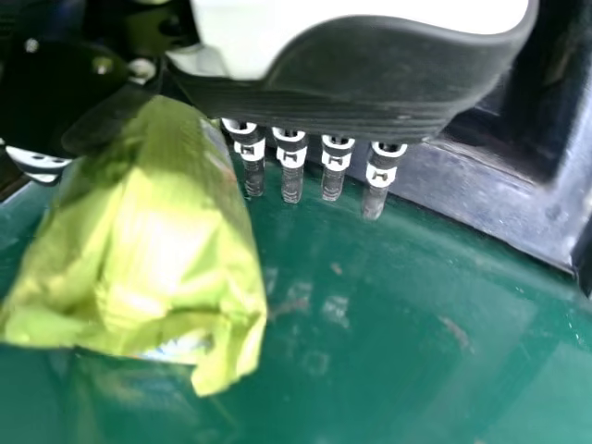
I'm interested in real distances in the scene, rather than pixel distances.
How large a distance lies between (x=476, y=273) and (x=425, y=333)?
2.87 inches

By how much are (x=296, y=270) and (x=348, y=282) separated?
0.024 m

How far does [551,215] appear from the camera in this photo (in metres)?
0.174

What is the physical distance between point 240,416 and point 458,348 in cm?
8.6

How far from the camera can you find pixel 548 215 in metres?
0.175

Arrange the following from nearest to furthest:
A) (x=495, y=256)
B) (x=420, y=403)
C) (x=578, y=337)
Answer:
(x=420, y=403), (x=578, y=337), (x=495, y=256)

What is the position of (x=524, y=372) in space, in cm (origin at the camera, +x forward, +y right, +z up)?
(10.6, 8.5, -6.8)

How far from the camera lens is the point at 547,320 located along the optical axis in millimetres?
139

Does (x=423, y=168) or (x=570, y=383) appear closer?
(x=570, y=383)

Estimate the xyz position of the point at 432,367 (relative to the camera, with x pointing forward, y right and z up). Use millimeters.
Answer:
(106, 44, -59)

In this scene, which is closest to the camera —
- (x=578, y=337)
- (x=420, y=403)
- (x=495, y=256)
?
(x=420, y=403)

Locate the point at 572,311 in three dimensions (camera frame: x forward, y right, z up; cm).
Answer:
(14.8, 14.9, -6.3)

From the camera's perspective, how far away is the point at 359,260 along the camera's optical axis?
16.7cm

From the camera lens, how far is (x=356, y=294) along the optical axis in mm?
140

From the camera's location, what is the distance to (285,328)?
0.371 ft

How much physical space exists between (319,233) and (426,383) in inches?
4.03

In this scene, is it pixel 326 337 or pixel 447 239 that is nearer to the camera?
pixel 326 337

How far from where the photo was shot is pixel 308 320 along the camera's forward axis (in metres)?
0.120

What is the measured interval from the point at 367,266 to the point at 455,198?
3.41 inches

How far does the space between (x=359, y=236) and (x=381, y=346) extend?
0.278 feet

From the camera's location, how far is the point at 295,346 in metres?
0.106

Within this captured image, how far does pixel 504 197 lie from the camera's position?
0.620 feet
